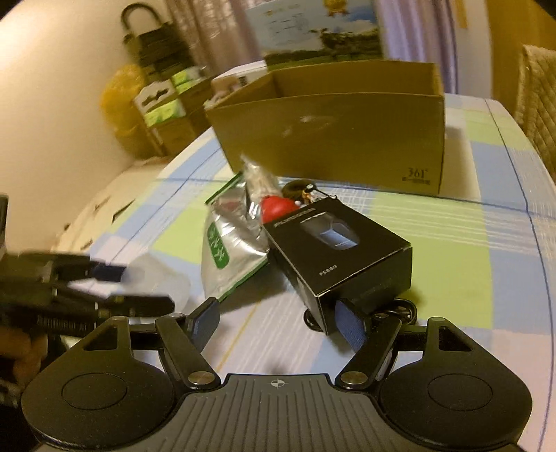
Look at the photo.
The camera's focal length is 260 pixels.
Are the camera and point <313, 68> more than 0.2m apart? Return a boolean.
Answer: True
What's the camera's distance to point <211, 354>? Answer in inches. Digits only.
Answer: 8.6
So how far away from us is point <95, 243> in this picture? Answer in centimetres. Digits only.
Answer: 43.4
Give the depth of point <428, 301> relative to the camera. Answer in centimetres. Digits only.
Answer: 19.5
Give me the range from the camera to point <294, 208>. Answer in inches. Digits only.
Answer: 10.8
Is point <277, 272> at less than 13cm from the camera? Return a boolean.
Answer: False
